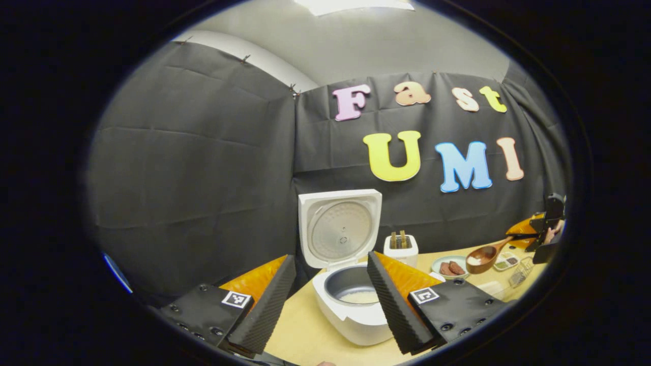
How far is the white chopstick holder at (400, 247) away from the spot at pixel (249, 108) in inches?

~46.4 in.

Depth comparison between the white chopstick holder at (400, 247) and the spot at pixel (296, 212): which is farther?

The spot at pixel (296, 212).

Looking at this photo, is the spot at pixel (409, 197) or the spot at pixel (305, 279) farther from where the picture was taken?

The spot at pixel (305, 279).

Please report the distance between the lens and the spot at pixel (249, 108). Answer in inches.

~33.0 in.

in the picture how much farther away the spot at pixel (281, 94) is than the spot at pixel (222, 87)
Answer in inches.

~19.5 in.

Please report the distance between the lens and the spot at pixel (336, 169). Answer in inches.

~40.7 in.

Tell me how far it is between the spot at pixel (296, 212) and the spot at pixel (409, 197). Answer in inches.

~30.6 in.

